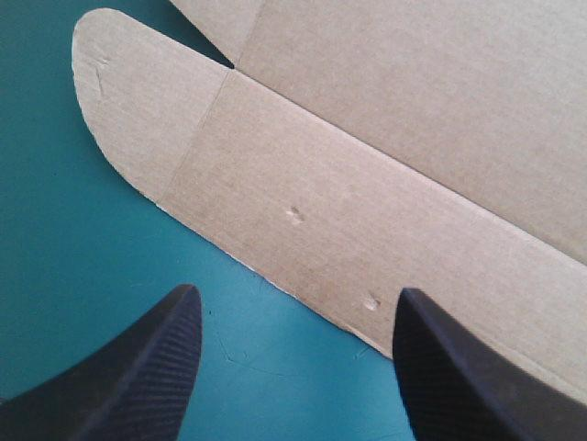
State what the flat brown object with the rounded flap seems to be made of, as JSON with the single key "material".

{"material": "cardboard"}

quick q: the spot at [74, 258] under 30 inches from the cam?

yes

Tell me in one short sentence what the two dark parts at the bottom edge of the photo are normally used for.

They are gripper fingers, normally used for grasping and holding objects.

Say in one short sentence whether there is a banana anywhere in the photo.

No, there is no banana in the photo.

Range to the spot at pixel [222, 254]?

approximately 11.1 inches

What distance is the spot at pixel [478, 367] from the camera at?

approximately 3.2 inches

